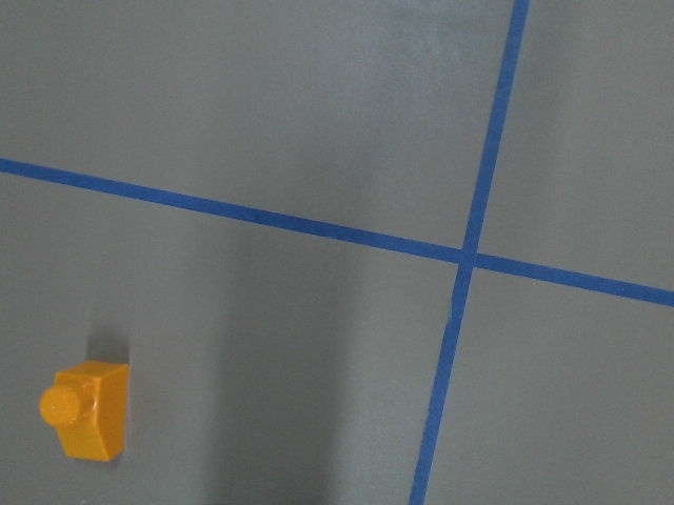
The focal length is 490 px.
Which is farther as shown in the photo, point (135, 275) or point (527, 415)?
point (135, 275)

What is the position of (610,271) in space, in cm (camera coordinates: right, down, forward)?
(18.0, 1.4, 32.1)

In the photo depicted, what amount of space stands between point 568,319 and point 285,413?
0.662 ft

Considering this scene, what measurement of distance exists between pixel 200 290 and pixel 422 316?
0.156 m

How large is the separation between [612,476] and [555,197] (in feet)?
0.621

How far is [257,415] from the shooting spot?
1.118ft

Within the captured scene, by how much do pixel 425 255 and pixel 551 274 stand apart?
8.3 centimetres

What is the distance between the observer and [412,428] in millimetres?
332

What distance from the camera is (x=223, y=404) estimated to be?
343 mm

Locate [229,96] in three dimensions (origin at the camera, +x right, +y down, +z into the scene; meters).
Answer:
(-0.077, -0.109, 0.343)

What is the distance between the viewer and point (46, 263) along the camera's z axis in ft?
1.161

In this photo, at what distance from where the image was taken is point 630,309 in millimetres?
321

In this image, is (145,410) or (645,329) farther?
(145,410)

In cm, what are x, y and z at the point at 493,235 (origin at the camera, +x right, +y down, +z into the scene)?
(10.4, -1.1, 32.8)

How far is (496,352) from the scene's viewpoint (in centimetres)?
32.8

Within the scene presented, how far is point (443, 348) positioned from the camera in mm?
330

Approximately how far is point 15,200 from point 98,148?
74 millimetres

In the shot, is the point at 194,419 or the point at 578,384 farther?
the point at 194,419

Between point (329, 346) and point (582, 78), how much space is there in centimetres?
24.8

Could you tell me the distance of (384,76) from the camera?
334mm

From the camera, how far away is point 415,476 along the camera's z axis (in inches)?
13.06
